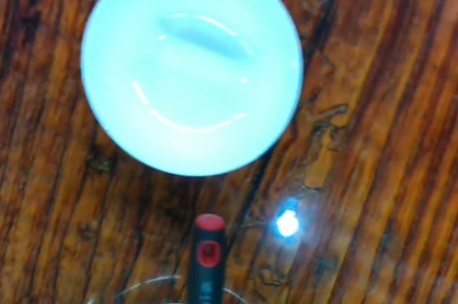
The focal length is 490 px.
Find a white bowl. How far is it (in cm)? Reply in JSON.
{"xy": [191, 59], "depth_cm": 41.2}
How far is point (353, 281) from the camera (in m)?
0.465
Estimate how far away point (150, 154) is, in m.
0.373
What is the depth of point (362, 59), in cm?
43.8
